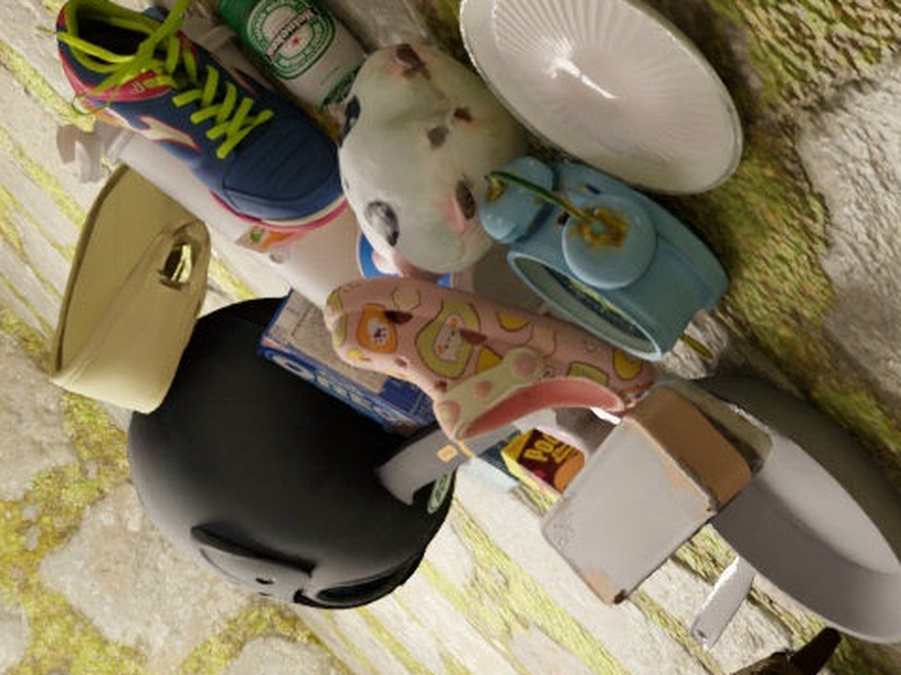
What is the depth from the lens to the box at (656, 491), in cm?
101.4
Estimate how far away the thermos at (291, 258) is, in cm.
125.8
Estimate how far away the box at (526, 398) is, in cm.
119.0
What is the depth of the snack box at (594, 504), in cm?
121.4
